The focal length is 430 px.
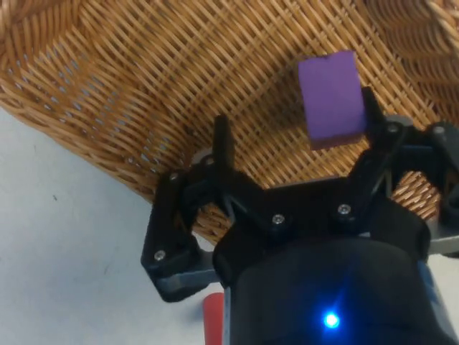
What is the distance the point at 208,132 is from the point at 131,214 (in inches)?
3.88

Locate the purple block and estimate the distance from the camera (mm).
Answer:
(330,96), 196 mm

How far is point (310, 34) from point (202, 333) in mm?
309

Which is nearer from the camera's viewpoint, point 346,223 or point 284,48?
point 346,223

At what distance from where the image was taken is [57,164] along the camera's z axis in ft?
0.985

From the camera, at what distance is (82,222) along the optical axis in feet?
1.094

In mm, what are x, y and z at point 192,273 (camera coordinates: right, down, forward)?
(-13, 32, 149)

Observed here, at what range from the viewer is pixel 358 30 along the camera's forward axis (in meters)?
0.257

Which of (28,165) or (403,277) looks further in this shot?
(28,165)

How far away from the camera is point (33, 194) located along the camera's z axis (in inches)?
12.30

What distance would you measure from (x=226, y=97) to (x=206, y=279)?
0.483 ft

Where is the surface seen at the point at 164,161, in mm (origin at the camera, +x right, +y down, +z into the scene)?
(-40, -12, 258)

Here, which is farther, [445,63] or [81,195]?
[81,195]

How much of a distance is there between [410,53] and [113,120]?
0.572ft

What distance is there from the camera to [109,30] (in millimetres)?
240

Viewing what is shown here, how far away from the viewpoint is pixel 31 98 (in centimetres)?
21.3

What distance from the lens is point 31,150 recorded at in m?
0.292

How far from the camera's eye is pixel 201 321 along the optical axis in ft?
1.397
